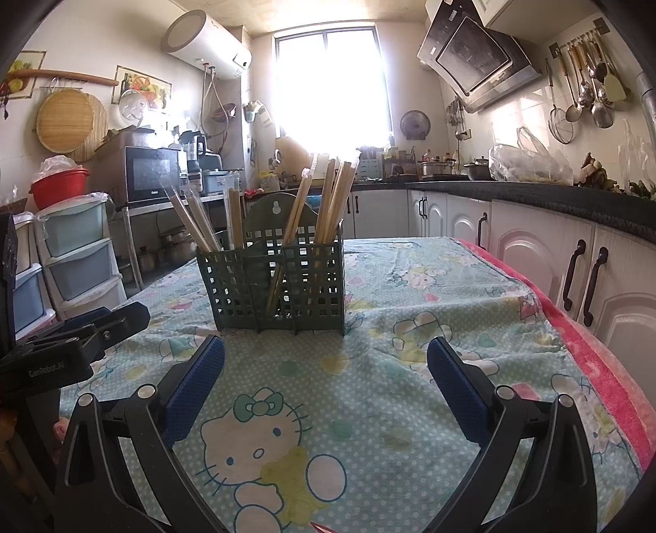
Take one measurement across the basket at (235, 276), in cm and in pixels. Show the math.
True size ≈ 17.7 cm
Opposite edges: (270, 194), (270, 329)
Size in pixels = 329 - 194 = 135 px
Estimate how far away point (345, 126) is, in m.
2.200
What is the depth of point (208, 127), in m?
1.807
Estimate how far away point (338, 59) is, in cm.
198.3
